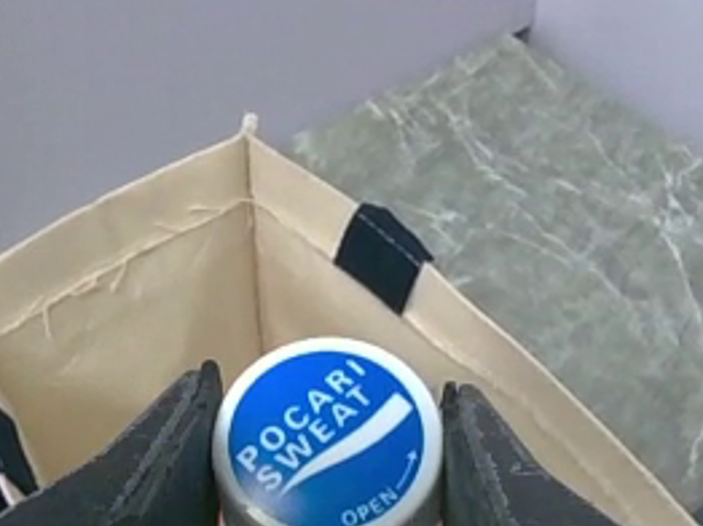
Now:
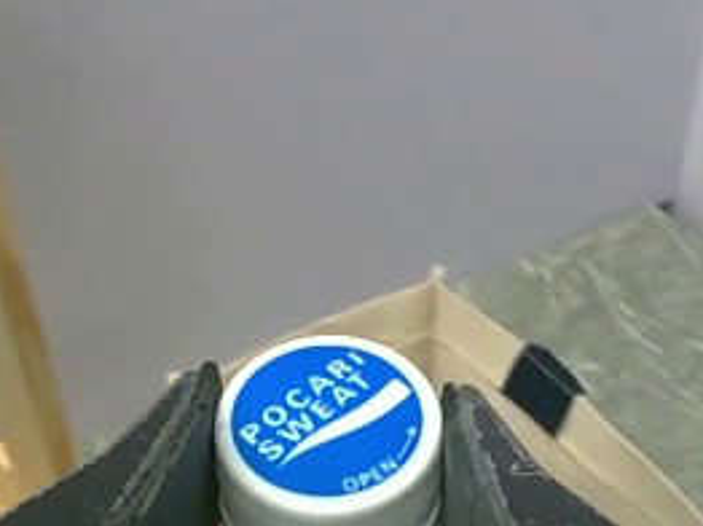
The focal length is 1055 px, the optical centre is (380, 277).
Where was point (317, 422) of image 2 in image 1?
moved
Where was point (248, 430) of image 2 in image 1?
moved
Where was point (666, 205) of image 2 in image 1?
[523, 33]
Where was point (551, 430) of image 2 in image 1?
[397, 307]
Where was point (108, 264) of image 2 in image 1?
out of view
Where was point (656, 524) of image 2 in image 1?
[524, 409]
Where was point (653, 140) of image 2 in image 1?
out of view
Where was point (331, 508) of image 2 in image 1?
moved
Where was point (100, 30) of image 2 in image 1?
out of view
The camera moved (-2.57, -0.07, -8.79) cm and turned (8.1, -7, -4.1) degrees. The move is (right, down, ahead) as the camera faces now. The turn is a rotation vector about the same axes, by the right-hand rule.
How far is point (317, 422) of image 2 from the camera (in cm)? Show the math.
Match in image 1: it moved, so can't triangulate
Depth ≈ 13.3 cm
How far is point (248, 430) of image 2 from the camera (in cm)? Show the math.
Match in image 1: it moved, so can't triangulate
Depth ≈ 13.3 cm
